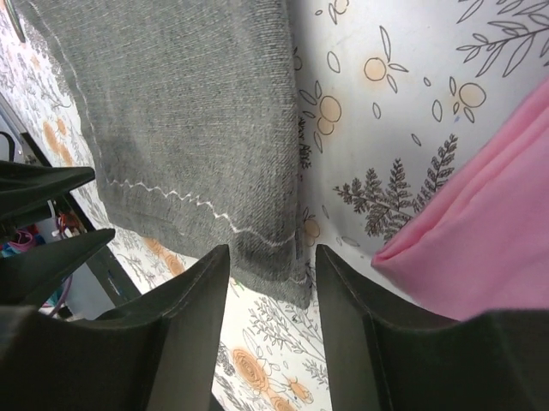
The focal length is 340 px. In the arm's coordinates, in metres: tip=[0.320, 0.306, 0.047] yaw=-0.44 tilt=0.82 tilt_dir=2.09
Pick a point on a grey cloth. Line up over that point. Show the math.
Grey cloth: pixel (182, 86)
Spot straight below the gripper: (283, 245)
Offset right in the image ≈ -0.089 m
Offset up in the image ≈ 0.063 m
Image right, in the arm's axes = (cos(yaw), sin(yaw)) = (cos(-0.44), sin(-0.44)) = (0.905, -0.426)
Image up, in the arm's axes = (-sin(yaw), cos(yaw)) = (0.426, 0.905)
Move = offset right × image right + offset up × image up = -0.089 × (0.905, -0.426) + 0.063 × (0.426, 0.905) = (-0.054, 0.095) m
Goal = tip + move = (0.320, 0.306) + (-0.054, 0.095) = (0.266, 0.401) m
Length of the move = √((-0.054)² + 0.095²) = 0.109 m
Lined up to begin with (within 0.02 m)? 0.109 ≥ 0.02, so no
